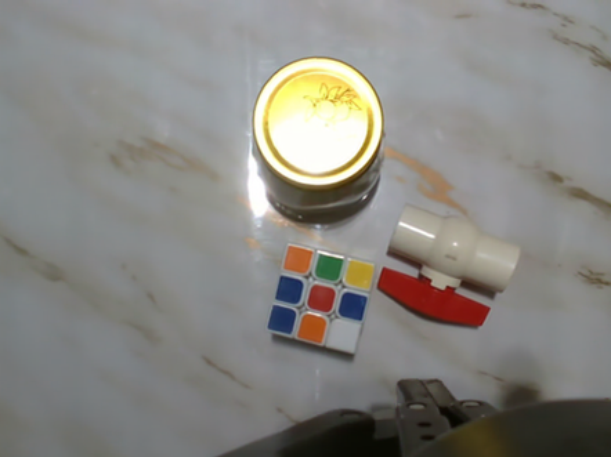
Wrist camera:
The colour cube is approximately 2 inches in width.
